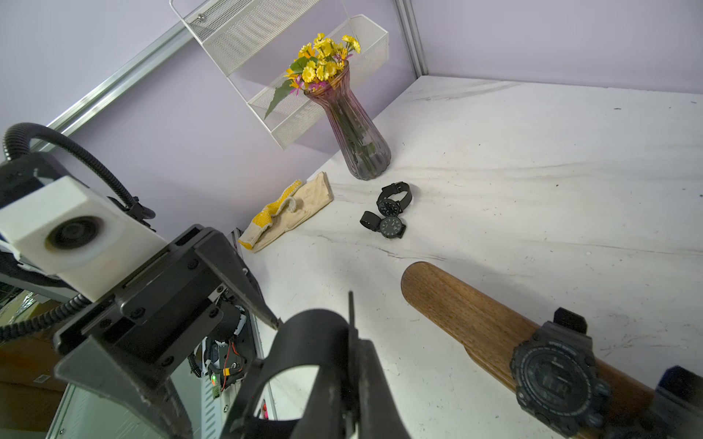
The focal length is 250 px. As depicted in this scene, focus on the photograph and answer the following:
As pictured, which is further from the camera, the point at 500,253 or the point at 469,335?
the point at 500,253

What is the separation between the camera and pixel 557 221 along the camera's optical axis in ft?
1.058

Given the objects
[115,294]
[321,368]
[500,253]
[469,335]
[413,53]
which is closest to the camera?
[321,368]

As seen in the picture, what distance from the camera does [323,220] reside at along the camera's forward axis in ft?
1.841

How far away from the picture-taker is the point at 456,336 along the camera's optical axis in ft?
0.759

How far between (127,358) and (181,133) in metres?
0.532

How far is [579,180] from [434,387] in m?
0.322

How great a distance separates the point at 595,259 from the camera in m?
0.279

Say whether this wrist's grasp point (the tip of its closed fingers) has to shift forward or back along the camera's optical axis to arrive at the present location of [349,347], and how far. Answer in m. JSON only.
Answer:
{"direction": "back", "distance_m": 0.017}

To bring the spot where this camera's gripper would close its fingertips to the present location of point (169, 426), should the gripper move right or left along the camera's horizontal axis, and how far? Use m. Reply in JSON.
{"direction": "left", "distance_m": 0.091}

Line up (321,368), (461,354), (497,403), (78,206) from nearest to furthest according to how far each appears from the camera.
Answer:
(321,368)
(78,206)
(497,403)
(461,354)

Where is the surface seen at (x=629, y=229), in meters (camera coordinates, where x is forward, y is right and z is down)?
(0.281, 0.323, 0.016)

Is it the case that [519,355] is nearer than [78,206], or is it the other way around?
[78,206]

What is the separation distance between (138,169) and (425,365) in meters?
0.669

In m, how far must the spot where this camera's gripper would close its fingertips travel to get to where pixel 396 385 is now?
0.258

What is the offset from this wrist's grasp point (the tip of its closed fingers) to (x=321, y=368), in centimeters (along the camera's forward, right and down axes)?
(-2.4, -0.8, -0.9)

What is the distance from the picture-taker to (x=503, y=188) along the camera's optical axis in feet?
1.275

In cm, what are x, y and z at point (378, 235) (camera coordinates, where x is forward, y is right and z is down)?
(45.6, 5.7, 3.7)

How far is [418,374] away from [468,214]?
22.9 centimetres

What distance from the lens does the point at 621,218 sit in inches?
11.44

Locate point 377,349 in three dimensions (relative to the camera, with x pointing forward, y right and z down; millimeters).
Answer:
(336, 42, 172)

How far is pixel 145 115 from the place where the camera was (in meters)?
0.515

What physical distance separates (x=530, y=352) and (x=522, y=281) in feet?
0.472

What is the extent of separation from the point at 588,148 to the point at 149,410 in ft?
1.776

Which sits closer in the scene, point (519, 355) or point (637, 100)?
point (519, 355)

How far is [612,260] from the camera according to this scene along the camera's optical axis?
27.2cm

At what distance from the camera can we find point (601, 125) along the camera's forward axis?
0.371 m
